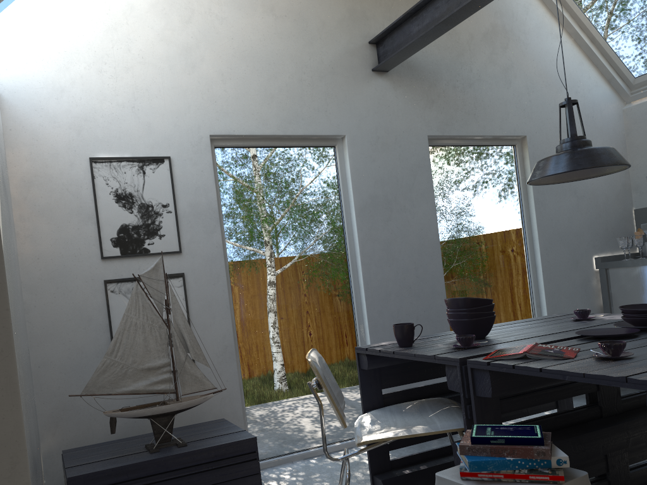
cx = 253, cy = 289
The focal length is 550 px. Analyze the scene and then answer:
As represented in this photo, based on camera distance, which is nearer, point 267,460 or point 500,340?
point 500,340

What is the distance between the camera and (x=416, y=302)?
3951mm

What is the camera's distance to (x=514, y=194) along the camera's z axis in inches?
175

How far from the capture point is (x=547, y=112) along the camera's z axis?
451 centimetres

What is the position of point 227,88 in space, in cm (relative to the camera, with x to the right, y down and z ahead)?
(-16, -127, 348)

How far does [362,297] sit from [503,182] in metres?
1.64

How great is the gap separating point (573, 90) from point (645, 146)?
2.60 feet

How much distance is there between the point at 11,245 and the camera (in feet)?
6.61

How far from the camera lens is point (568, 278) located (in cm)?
452

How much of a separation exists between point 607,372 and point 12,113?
2.98 meters

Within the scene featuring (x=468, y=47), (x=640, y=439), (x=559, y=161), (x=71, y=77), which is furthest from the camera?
(x=468, y=47)

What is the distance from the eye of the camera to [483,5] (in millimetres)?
3080

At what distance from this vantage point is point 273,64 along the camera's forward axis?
11.8 ft

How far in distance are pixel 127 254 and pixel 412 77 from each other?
2465mm

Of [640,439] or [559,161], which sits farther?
[559,161]

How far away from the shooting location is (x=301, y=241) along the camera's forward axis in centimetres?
373

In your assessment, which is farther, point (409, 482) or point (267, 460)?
point (267, 460)

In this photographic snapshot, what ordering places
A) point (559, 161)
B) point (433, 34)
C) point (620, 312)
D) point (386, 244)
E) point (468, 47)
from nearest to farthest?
point (559, 161), point (433, 34), point (386, 244), point (468, 47), point (620, 312)

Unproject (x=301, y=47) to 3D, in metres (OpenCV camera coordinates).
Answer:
(0.32, -1.62, 3.69)

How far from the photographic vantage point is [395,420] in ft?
8.68

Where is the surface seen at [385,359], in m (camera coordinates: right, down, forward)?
(0.67, 0.36, 2.85)

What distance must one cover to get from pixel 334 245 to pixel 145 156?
1.41 meters

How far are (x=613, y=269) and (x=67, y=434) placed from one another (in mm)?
4345
